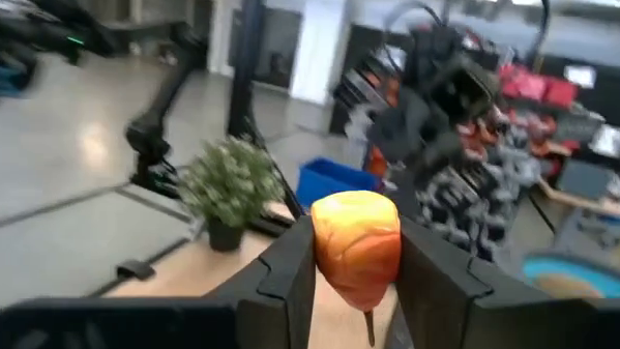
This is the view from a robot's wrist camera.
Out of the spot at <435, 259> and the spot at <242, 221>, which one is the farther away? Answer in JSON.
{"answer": "spot at <242, 221>"}
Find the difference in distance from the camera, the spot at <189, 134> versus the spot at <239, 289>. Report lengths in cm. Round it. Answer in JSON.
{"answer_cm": 392}
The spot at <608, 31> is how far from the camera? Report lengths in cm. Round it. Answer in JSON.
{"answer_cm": 359}
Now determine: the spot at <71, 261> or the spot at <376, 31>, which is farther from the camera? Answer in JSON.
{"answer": "spot at <376, 31>"}
